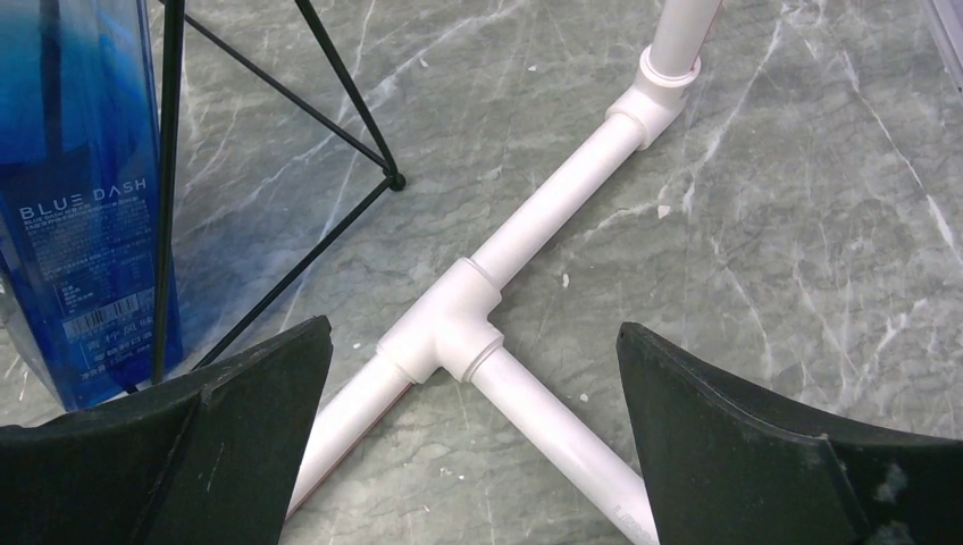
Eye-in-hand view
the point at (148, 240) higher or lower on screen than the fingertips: Higher.
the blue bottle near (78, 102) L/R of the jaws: Left.
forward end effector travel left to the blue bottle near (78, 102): 74 mm.
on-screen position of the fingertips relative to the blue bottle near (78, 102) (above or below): Below.
